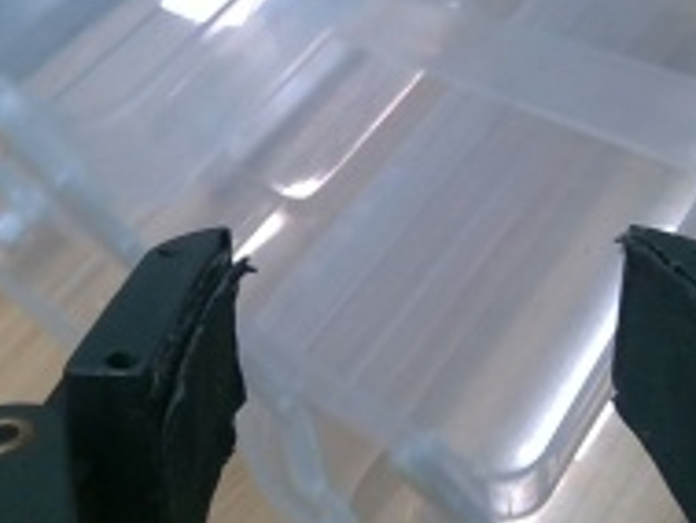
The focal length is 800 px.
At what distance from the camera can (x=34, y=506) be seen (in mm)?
59

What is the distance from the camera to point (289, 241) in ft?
1.152

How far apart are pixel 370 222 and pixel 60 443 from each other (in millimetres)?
287

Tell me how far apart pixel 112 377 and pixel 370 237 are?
0.278 metres

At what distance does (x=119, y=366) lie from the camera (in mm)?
74

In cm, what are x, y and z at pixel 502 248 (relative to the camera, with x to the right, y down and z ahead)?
(6.4, -0.5, 33.1)

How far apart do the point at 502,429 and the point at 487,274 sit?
0.217 ft

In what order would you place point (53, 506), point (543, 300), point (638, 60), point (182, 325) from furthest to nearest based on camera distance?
1. point (638, 60)
2. point (543, 300)
3. point (182, 325)
4. point (53, 506)

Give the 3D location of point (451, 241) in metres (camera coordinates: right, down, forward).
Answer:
(0.043, -0.009, 0.338)

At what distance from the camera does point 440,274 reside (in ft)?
1.085

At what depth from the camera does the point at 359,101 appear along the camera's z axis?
387mm

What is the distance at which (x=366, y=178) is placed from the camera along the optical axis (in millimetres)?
363

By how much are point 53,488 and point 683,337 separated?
0.065 meters

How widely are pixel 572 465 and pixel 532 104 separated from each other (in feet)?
0.556

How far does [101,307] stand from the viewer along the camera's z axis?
358 mm

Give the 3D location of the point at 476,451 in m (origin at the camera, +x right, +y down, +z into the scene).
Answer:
(0.046, 0.068, 0.288)

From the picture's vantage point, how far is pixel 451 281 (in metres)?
0.328

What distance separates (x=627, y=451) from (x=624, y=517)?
0.075 ft

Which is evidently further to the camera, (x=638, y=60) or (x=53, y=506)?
(x=638, y=60)

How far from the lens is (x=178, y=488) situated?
3.06 inches

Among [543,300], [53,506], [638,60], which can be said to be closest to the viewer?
[53,506]

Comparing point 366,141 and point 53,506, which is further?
point 366,141

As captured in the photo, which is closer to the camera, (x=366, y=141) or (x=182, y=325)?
(x=182, y=325)
